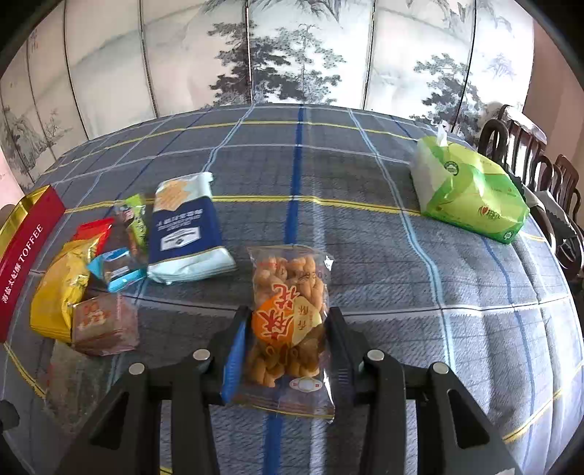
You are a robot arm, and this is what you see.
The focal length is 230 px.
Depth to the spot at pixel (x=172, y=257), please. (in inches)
5.3
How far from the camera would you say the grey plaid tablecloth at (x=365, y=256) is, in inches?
6.0
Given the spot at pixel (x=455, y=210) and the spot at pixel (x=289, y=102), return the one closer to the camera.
spot at pixel (x=455, y=210)
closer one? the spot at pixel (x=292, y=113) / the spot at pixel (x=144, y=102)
spot at pixel (x=292, y=113)
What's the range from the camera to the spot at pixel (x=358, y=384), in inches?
2.6
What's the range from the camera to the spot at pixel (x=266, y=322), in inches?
4.0
